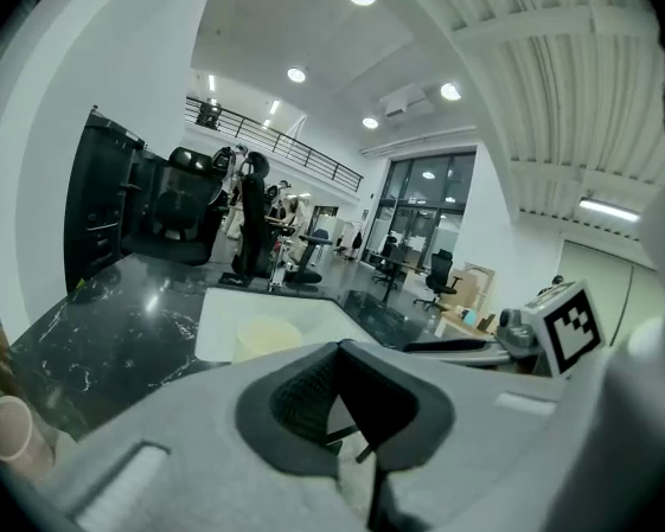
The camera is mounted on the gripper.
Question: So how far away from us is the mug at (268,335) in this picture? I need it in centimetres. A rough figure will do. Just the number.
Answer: 21

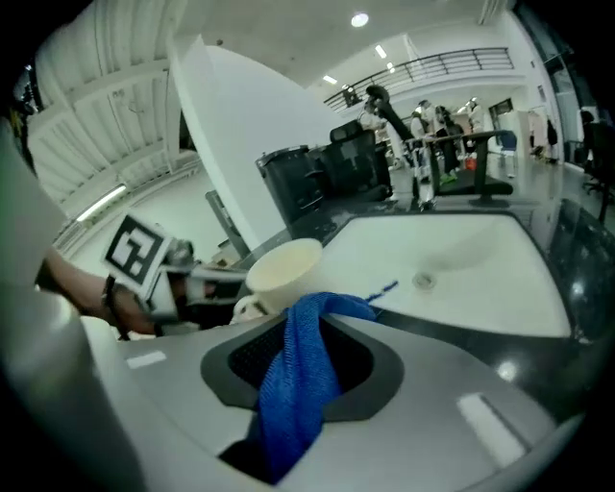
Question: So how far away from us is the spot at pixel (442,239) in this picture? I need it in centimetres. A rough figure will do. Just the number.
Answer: 21

